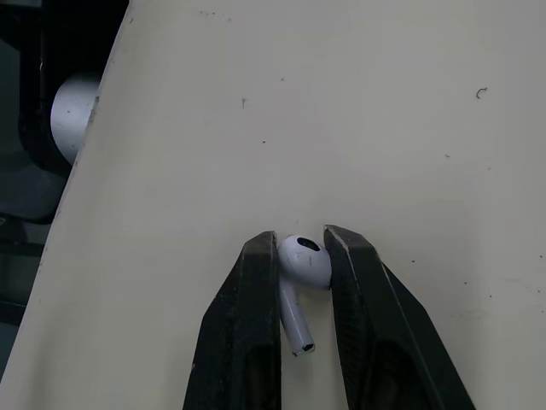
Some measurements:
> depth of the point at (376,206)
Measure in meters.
0.105 meters
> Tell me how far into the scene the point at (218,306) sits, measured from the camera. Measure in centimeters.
7.2 centimeters
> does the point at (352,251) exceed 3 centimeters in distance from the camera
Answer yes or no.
yes
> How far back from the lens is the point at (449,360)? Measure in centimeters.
5.9 centimeters
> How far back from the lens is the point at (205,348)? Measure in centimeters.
6.4 centimeters
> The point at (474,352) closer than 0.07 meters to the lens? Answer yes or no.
no
